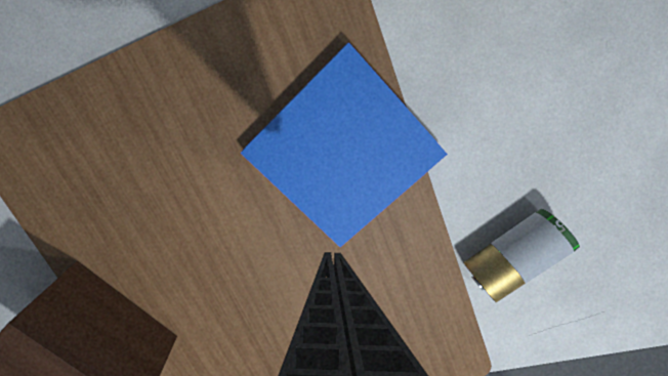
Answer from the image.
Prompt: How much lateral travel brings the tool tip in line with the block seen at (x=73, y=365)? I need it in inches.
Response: 5in left.

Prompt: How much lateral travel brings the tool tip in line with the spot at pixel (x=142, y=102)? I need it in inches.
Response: 4in left.

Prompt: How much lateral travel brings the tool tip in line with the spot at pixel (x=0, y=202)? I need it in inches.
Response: 7in left.

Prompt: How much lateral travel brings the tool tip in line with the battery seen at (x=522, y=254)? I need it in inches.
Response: 4in right.

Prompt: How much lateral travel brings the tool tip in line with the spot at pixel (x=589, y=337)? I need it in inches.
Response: 7in right.

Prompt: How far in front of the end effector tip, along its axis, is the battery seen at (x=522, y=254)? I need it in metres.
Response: 0.06m.

